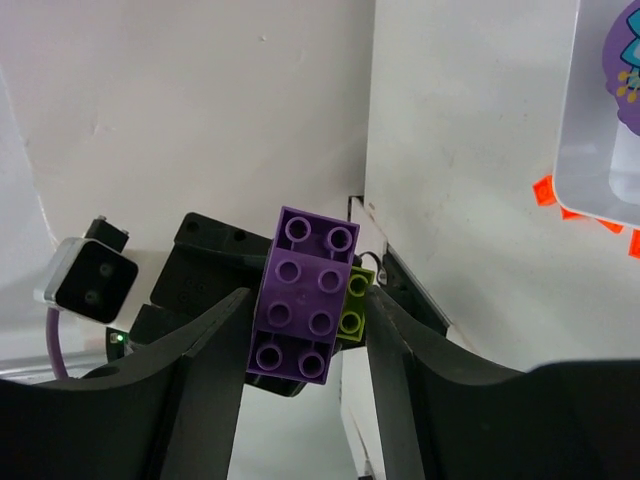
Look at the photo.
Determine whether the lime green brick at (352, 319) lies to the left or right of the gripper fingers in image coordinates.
right

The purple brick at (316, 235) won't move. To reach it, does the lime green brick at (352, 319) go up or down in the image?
up

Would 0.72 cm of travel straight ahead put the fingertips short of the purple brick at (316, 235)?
yes

